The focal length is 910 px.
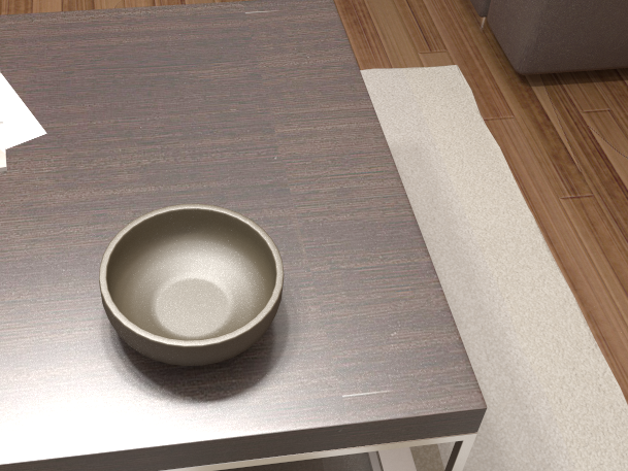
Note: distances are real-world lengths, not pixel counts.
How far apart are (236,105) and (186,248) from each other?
0.33 m

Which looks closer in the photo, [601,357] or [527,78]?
[601,357]

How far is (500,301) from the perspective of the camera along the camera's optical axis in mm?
1913

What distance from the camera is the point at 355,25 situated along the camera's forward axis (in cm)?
255

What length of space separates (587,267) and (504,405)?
16.8 inches

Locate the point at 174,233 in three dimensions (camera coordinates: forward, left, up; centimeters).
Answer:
(117, 18, 0)

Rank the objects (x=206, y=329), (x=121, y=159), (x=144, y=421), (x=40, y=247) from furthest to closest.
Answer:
(x=121, y=159)
(x=40, y=247)
(x=206, y=329)
(x=144, y=421)

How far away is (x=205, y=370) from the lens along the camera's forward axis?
1.09 m

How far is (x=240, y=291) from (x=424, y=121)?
1237 mm

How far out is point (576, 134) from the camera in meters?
2.30

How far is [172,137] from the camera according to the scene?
1354 millimetres

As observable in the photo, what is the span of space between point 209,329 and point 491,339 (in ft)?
2.88

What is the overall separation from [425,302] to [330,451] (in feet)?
0.74

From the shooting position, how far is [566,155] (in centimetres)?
225

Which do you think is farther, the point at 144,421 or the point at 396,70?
the point at 396,70

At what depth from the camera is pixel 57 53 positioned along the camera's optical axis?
147 centimetres

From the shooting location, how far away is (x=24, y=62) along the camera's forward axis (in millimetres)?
1446

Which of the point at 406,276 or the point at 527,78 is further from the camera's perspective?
the point at 527,78

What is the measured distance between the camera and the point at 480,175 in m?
2.16

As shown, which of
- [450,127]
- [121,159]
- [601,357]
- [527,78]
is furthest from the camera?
[527,78]

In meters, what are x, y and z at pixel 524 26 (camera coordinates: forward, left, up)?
(2.25, -0.51, 0.51)

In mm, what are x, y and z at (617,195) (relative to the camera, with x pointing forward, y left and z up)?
(2166, -697, 95)

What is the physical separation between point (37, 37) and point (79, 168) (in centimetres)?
33
